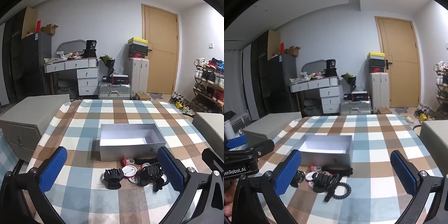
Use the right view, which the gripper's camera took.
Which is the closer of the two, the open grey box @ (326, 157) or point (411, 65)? Should be the open grey box @ (326, 157).
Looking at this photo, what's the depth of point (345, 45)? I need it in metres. Somewhere near 1.871 m.
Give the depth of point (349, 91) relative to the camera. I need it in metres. Roughly 2.094 m from the viewpoint.
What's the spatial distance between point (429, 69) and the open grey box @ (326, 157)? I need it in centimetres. I'd say 238.6 cm.
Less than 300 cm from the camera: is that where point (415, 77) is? yep
